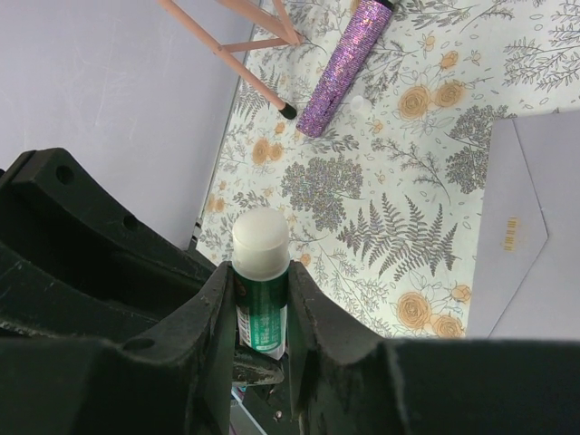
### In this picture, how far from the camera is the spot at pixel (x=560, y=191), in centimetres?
35.3 centimetres

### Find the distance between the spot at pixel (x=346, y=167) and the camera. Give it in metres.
0.528 metres

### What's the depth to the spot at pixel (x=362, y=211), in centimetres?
50.2 centimetres

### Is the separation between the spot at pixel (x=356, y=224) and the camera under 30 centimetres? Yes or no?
no

